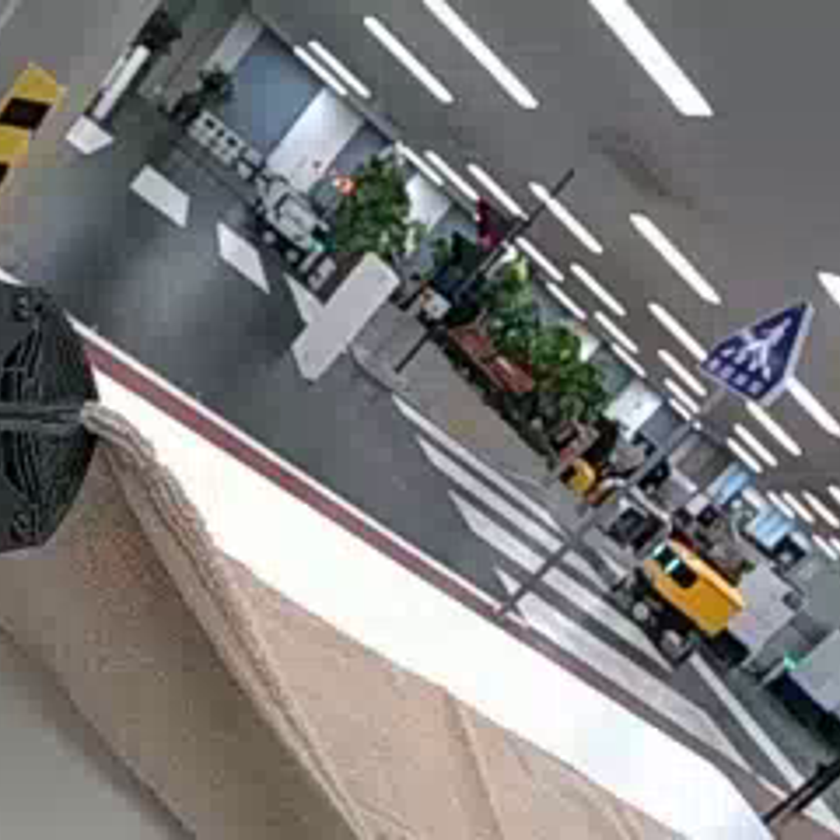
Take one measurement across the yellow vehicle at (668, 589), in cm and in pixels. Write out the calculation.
True size ~ 75.2 cm
Edges: (643, 564), (714, 636)
Size in pixels = sqrt((714 - 643)**2 + (636 - 564)**2) = 101 px
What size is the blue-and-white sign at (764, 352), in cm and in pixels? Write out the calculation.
True size ~ 46.7 cm
Edges: (730, 387), (811, 306)
Size in pixels = sqrt((811 - 730)**2 + (387 - 306)**2) = 115 px
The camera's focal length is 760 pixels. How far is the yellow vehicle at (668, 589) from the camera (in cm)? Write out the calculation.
Distance = focal length * true size / size in pixels = 760 * 75.2 / 101 = 565.9 cm
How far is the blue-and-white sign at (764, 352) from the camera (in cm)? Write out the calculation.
Distance = focal length * true size / size in pixels = 760 * 46.7 / 115 = 308.6 cm
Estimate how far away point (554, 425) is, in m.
7.402
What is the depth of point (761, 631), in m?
6.719
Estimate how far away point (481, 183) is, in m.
7.710
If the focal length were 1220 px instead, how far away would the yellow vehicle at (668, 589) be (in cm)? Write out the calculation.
Distance = focal length * true size / size in pixels = 1220 * 75.2 / 101 = 908.4 cm
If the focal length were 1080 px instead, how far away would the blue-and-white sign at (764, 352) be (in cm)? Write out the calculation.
Distance = focal length * true size / size in pixels = 1080 * 46.7 / 115 = 438.6 cm
